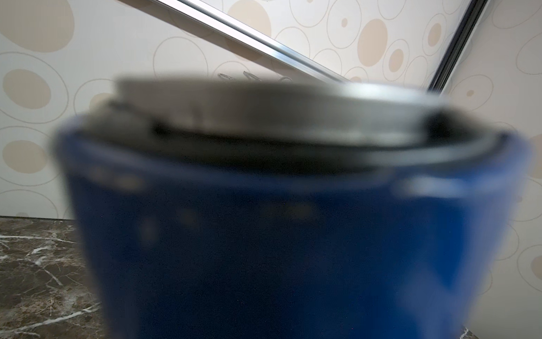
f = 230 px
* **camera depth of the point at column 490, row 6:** 721 millimetres.
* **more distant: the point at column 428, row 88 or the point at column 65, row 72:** The point at column 428, row 88.
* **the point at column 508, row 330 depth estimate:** 573 millimetres.
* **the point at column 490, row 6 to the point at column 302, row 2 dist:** 622 millimetres.
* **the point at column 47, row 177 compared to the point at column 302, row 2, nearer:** The point at column 47, row 177.
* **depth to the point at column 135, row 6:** 408 millimetres.
